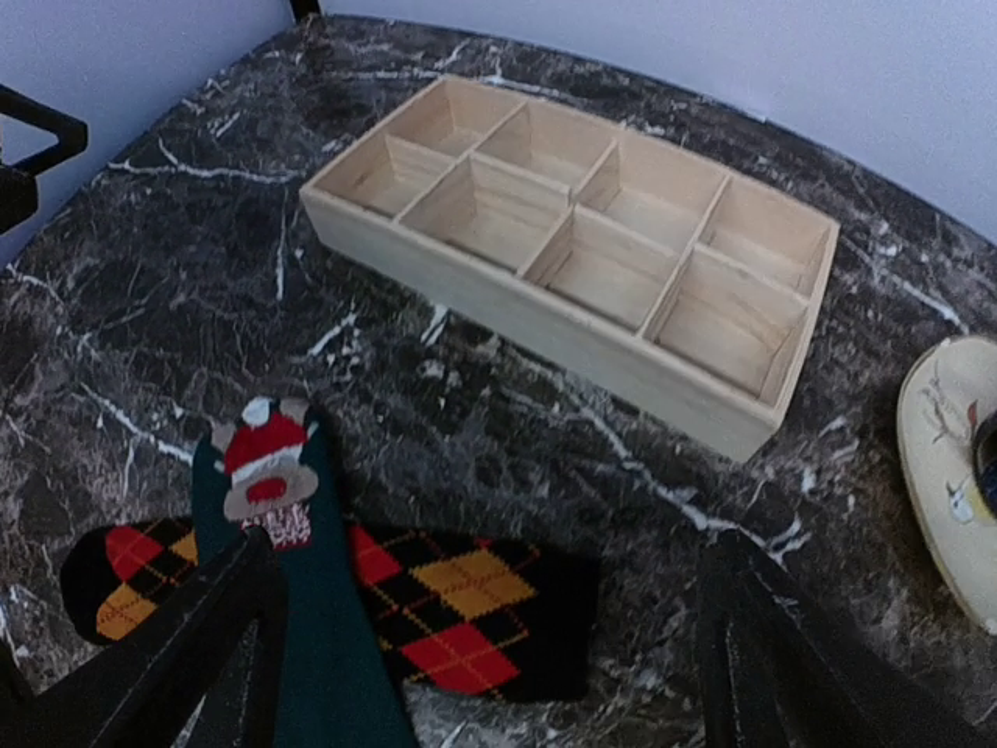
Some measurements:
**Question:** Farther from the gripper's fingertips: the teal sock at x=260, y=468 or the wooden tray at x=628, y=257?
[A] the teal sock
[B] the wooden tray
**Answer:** B

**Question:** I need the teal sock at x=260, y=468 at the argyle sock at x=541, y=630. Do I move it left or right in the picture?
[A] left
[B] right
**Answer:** B

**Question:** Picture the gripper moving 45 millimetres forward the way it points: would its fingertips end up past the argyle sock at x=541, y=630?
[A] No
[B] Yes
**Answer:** A

